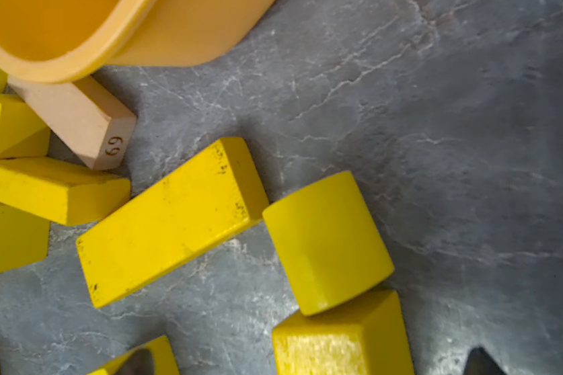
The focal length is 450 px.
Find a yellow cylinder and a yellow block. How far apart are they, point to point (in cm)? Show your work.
Yellow cylinder: pixel (326, 248), depth ≈ 12.5 cm
Yellow block: pixel (343, 371), depth ≈ 11.9 cm
Gap across the image ≈ 2.9 cm
Depth gap = 12.5 - 11.9 = 0.6 cm
Straight-line distance = √(gap across the image² + depth gap²) = √(2.9² + 0.6²) = 3.0 cm
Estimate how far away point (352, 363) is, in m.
0.12
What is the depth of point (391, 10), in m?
0.14
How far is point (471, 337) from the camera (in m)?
0.13
